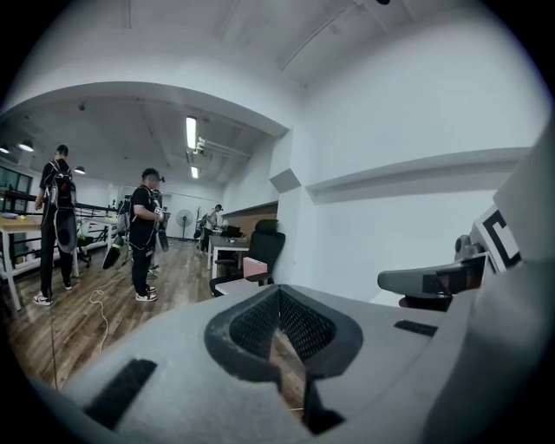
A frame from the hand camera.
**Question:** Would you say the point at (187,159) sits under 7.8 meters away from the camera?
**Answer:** Yep

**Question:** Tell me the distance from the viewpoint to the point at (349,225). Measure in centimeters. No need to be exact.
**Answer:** Roughly 95 centimeters from the viewpoint.

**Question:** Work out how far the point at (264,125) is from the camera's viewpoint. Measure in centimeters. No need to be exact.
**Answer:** I'd say 124 centimeters.

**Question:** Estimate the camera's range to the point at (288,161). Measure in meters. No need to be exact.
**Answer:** Looks like 1.20 meters.

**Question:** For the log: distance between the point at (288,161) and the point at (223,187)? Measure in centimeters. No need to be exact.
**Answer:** Looks like 486 centimeters.

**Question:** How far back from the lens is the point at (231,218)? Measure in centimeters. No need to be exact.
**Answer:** It's roughly 425 centimeters from the lens.

